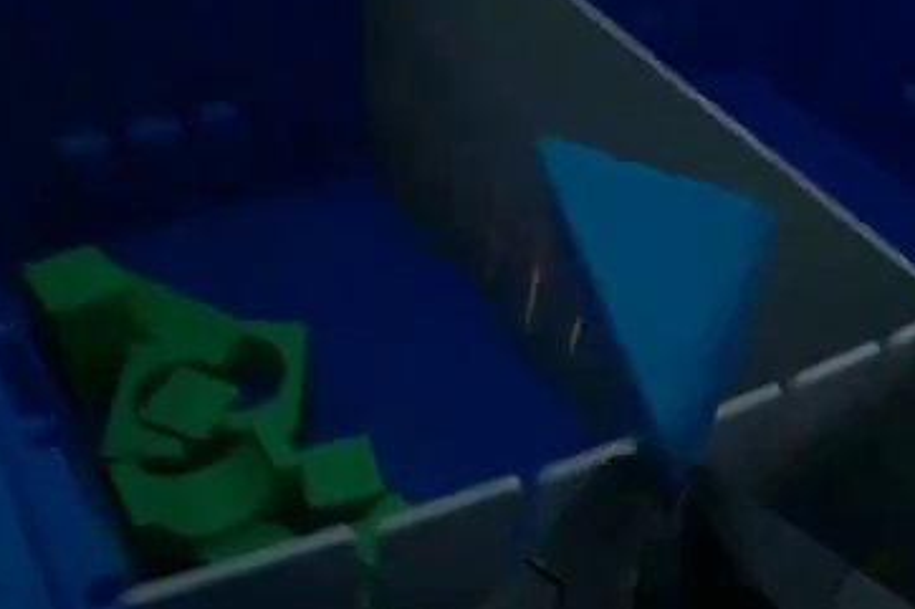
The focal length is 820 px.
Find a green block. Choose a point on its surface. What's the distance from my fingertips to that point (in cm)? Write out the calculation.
Where the fingertips would meet: at (661, 496), depth ≈ 10.9 cm
Green block: at (342, 483), depth ≈ 32.7 cm
Forward = object depth - fingertip depth = 32.7 - 10.9 = 21.8 cm
Right of the fingertips ≈ -10.6 cm
Down from the fingertips ≈ 3.2 cm
Distance = √(forward² + right² + down²) = √(21.8² + (-10.6)² + 3.2²) = 24.5 cm
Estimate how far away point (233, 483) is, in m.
0.321
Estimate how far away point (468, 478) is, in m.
0.373
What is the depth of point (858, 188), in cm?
55.6
